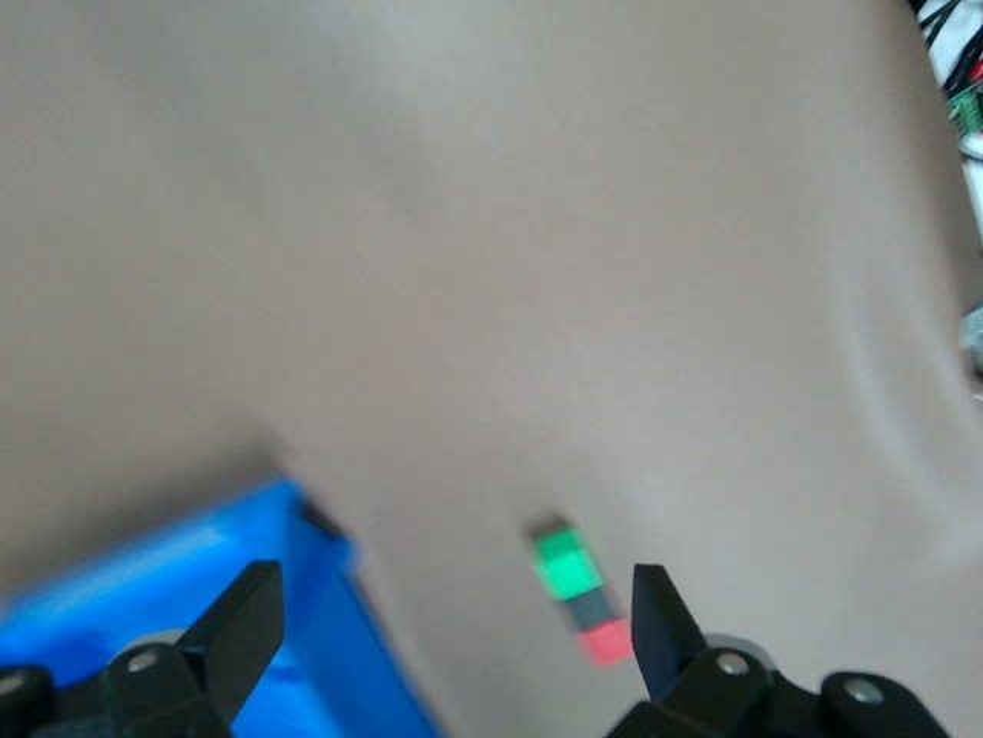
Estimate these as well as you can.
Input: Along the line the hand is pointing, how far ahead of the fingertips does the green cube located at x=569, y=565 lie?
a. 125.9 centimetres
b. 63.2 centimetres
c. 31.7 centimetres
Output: c. 31.7 centimetres
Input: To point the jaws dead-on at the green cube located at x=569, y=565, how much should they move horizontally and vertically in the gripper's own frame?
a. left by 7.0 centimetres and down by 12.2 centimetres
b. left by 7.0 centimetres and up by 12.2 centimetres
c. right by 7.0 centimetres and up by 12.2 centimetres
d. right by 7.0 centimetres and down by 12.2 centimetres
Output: d. right by 7.0 centimetres and down by 12.2 centimetres
